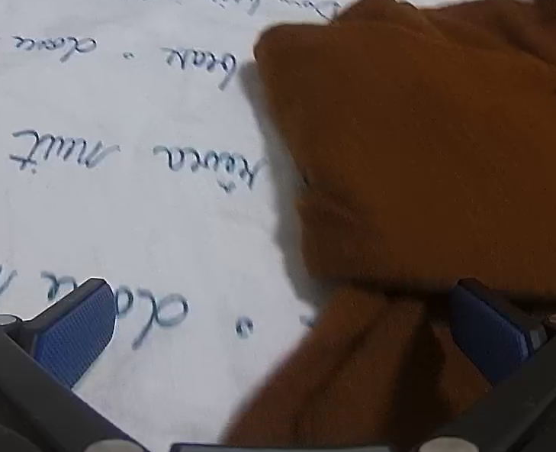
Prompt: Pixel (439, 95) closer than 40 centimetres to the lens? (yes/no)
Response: Yes.

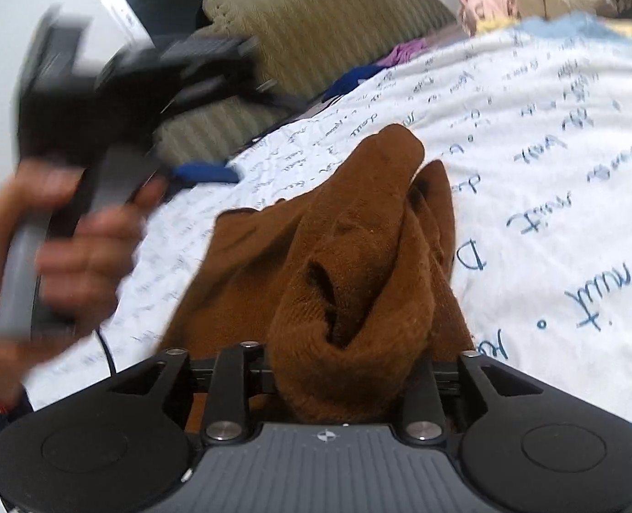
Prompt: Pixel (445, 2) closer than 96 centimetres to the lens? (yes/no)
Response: No.

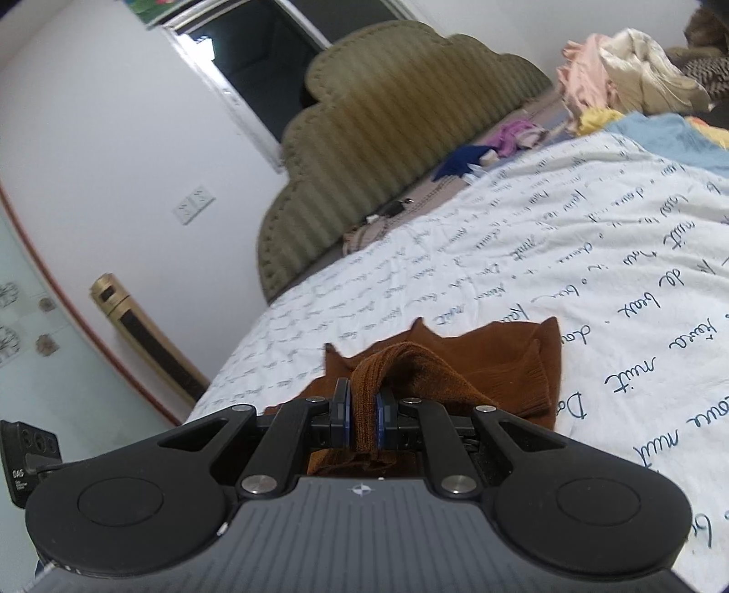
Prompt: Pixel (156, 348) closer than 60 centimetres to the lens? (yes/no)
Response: No.

